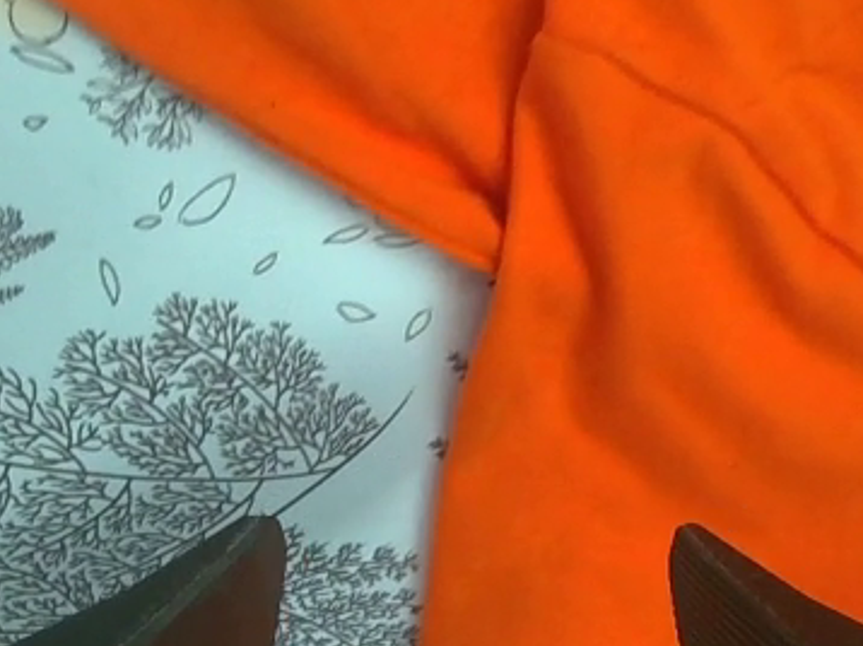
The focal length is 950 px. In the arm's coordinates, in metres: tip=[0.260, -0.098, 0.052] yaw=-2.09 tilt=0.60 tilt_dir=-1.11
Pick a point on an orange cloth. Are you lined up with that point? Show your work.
Orange cloth: at (852, 150)
Where the gripper would land if it went straight down: (396, 444)
Offset right in the image ~ 0.088 m
Offset up in the image ~ 0.054 m
Image right, in the arm's axes = (cos(yaw), sin(yaw)) = (cos(-2.09), sin(-2.09)) = (-0.496, -0.868)
Image up, in the arm's axes = (-sin(yaw), cos(yaw)) = (0.868, -0.496)
Move = offset right * image right + offset up * image up = 0.088 * (-0.496, -0.868) + 0.054 * (0.868, -0.496) = (0.003, -0.103) m
Target = tip + move = (0.260, -0.098) + (0.003, -0.103) = (0.263, -0.201) m
Distance to move = sqrt(0.003**2 + (-0.103)**2) = 0.103 m
Lined up (within 0.02 m)? 0.103 >= 0.02, so no
